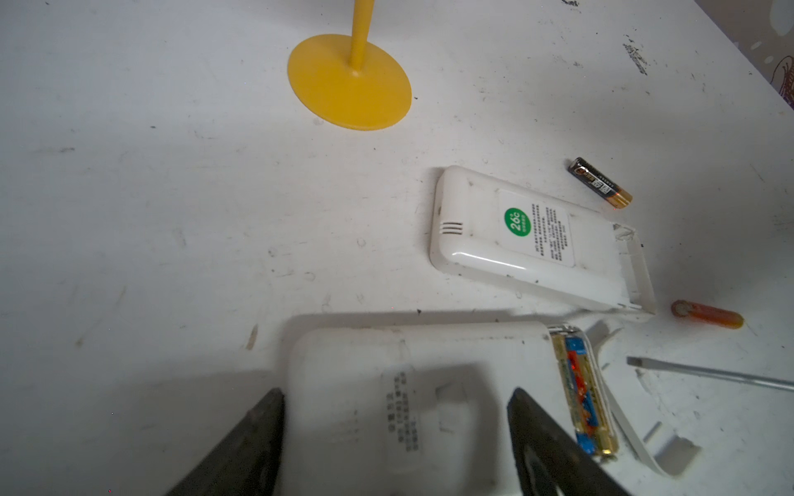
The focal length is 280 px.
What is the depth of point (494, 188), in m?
0.14
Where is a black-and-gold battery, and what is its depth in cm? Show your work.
Pixel: (602, 184)
Opposite edges: (572, 162), (628, 205)
Size in the image = √((628 − 572)² + (205 − 162)²) = 71 px
Real size ≈ 4.5 cm
Distance = focal length × real size / size in the image = 280 × 4.5 / 71 = 17.7 cm
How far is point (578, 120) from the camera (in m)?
0.22
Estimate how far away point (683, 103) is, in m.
0.29
